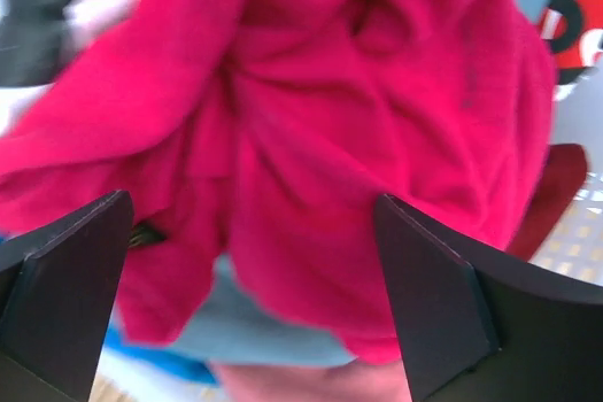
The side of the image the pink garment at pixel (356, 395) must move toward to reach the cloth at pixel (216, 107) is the left.
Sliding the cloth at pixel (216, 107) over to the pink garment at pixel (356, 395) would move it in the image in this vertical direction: down.
